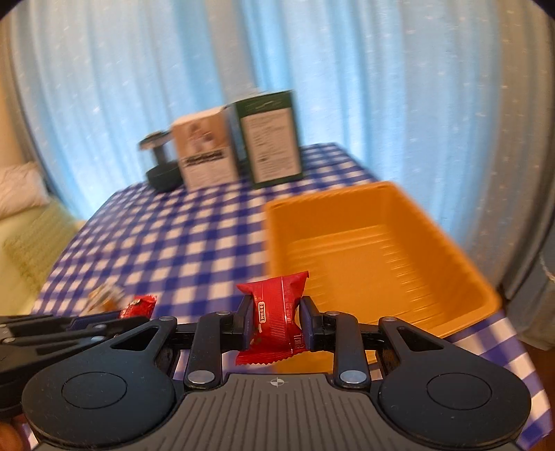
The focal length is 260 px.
Which has the larger depth value, the orange tray at (377,243) or the red snack packet at (275,308)?
orange tray
Report the depth value at pixel (278,330). In centimetres, please. Just the number.
12.2
Let me know the depth of pixel (223,20). In centimetres, please. Just the number.
54.5
What distance is pixel (497,213) from the camera at in centimetres? Just the number.
82.6
Please identify which of pixel (402,51) and pixel (310,409) is nearest the camera.
pixel (310,409)
